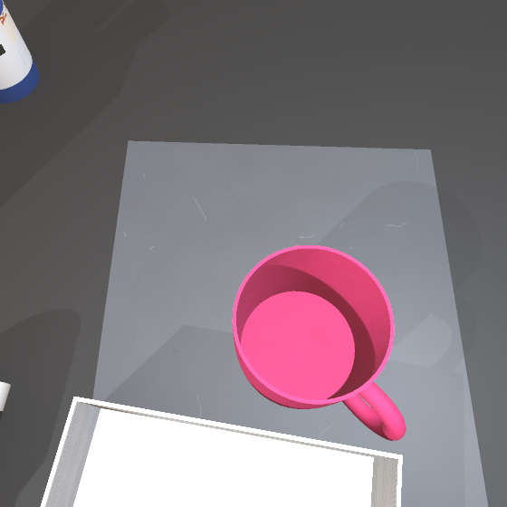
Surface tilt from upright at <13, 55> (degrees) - 0 deg
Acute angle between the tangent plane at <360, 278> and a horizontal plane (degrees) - 90 deg
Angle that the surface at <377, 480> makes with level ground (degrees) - 90 deg
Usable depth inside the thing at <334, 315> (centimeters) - 6.6 cm
